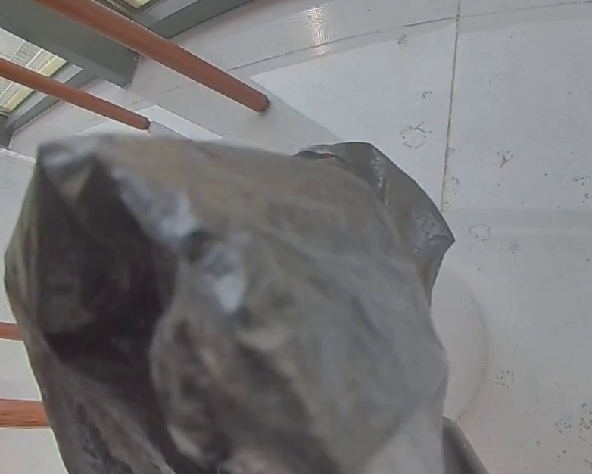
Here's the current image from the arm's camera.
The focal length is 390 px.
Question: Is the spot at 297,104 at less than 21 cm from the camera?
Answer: no

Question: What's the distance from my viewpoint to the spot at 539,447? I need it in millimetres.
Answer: 266 mm

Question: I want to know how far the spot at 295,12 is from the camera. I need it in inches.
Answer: 22.4 in

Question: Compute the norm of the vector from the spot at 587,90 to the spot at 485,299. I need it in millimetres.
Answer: 223 mm

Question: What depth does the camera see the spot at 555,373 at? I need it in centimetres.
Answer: 26.9 cm

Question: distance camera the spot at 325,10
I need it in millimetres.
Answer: 526 mm

